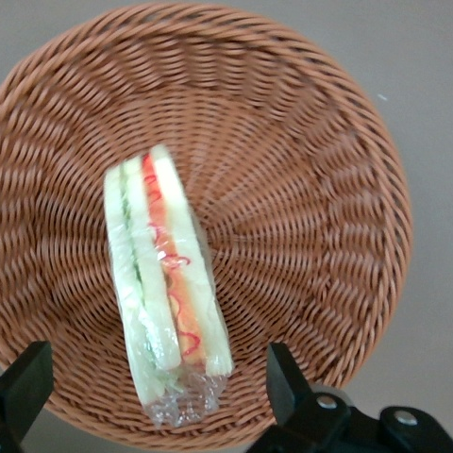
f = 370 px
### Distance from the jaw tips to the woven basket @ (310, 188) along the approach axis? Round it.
11 cm

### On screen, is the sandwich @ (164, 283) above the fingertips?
Yes

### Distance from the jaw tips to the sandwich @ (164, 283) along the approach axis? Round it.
3 cm

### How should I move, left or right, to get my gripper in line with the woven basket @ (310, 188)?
Right

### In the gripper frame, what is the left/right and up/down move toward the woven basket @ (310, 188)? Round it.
Right by 10 cm, then up by 7 cm

